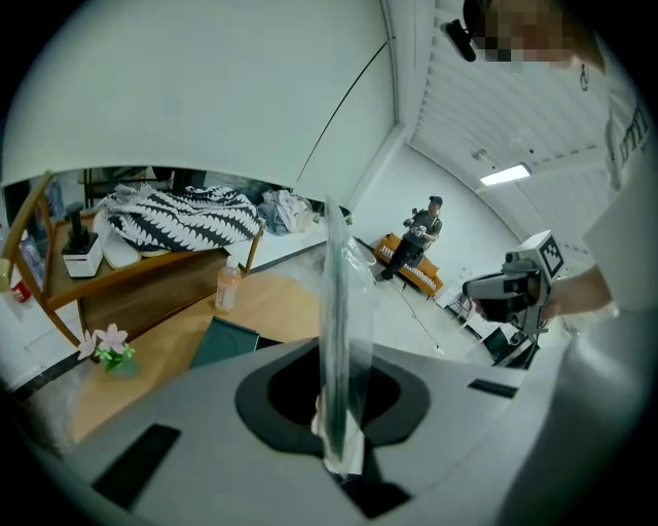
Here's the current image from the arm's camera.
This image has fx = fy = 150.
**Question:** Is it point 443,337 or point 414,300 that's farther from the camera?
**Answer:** point 414,300

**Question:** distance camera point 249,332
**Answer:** 0.39 meters

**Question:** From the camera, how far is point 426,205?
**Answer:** 3.19 meters

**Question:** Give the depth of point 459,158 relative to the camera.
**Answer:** 2.34 meters

